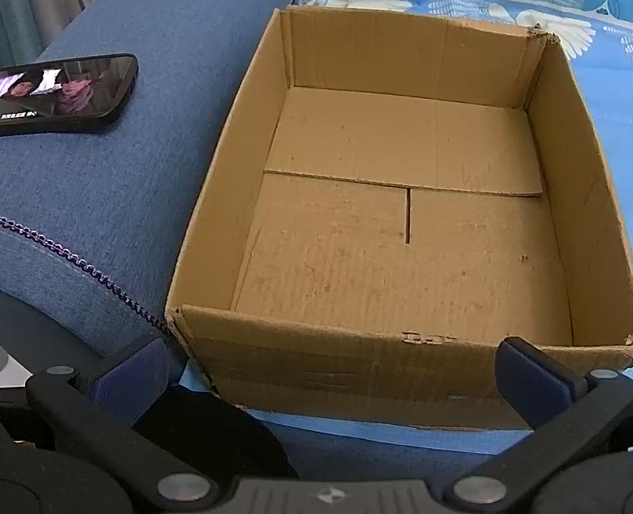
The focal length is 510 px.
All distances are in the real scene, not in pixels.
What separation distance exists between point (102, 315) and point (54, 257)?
4.5cm

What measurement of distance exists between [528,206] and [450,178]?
0.078 meters

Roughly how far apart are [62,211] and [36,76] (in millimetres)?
136

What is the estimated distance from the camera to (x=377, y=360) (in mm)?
277

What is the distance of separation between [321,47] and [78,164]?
28.7 cm

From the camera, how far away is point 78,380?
0.324 ft

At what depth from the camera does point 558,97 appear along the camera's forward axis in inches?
16.34

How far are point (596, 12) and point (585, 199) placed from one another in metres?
0.495

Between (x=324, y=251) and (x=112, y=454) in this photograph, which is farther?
(x=324, y=251)

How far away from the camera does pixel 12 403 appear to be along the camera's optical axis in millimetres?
85

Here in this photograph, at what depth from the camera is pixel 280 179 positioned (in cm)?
45.8

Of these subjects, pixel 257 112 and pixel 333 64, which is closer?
pixel 257 112

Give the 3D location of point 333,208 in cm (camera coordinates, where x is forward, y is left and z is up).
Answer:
(43.9, -1.4, 4.2)

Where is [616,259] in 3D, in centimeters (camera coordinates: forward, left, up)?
(29.0, -19.7, -0.5)

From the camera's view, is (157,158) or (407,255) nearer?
(157,158)

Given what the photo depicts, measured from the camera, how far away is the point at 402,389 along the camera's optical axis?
30.4cm

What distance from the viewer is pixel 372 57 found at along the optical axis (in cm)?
48.6

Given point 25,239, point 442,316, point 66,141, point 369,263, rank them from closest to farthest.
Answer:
point 25,239 → point 66,141 → point 442,316 → point 369,263

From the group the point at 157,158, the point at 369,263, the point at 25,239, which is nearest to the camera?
the point at 25,239

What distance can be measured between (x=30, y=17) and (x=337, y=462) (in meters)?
0.850

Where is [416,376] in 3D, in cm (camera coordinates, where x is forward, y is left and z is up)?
(28.8, -5.8, -7.1)

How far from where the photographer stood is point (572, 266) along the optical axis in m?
0.368

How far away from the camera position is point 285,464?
369 millimetres
